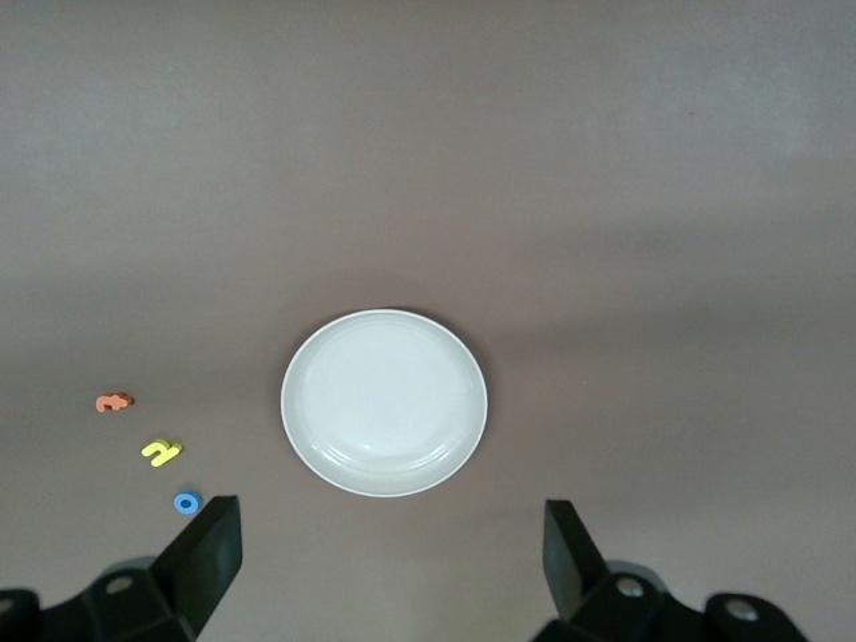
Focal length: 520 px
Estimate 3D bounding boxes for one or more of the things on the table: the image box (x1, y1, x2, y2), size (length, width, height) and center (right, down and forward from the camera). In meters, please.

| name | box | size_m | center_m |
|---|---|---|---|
| white plate | [281, 309, 487, 498] | [0.194, 0.191, 0.017] | [-0.041, 0.083, 0.511] |

